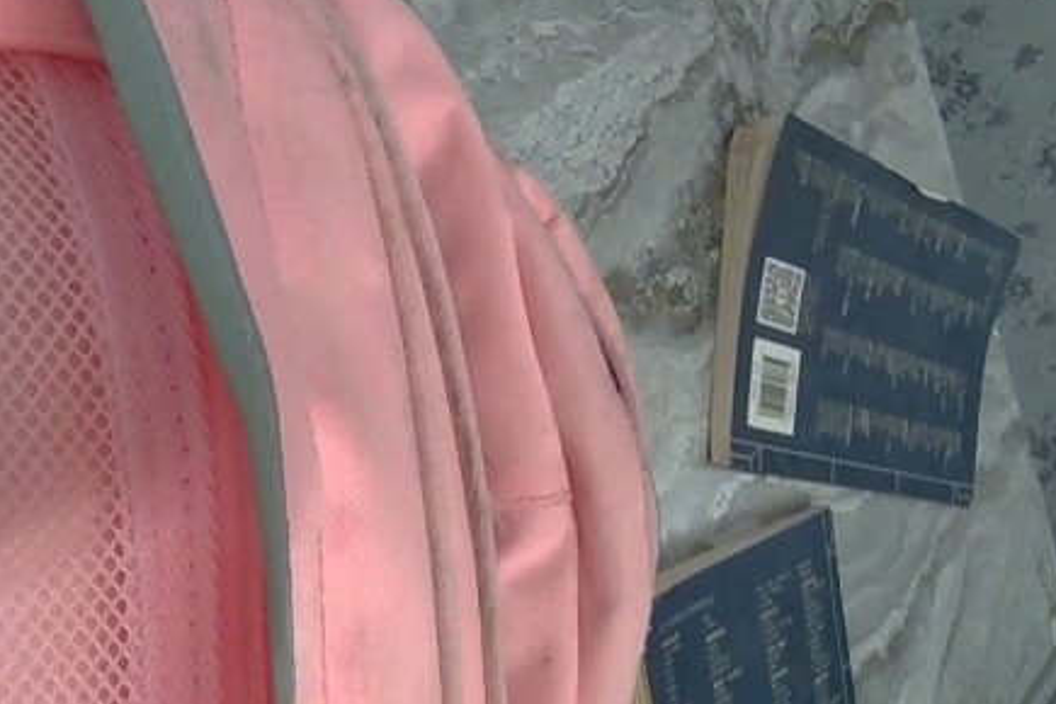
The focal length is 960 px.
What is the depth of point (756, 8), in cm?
37.1
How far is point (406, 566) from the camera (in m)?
0.154
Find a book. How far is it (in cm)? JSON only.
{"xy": [860, 302], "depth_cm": 39.1}
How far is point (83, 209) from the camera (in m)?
0.119
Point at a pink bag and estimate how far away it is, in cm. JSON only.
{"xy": [154, 440], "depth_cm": 12.2}
